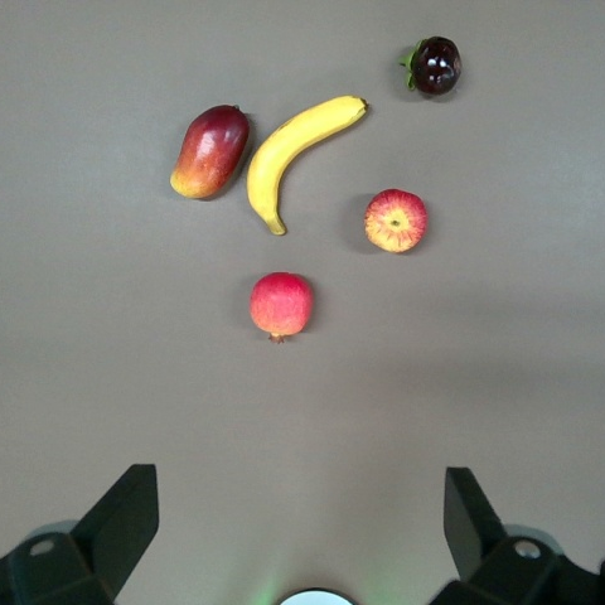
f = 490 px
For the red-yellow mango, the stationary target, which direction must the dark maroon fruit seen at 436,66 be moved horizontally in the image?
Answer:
left
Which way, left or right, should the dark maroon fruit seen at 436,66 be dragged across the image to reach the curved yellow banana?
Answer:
left
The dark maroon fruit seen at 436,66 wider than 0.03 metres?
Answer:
Yep
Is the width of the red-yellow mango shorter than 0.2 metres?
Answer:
Yep
